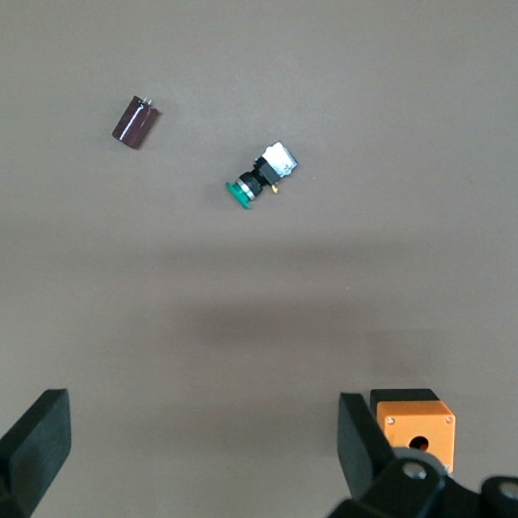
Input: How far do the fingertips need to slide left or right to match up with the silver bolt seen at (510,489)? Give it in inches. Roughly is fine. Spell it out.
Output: right: three inches
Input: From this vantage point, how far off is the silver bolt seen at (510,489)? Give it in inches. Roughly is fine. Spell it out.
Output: four inches
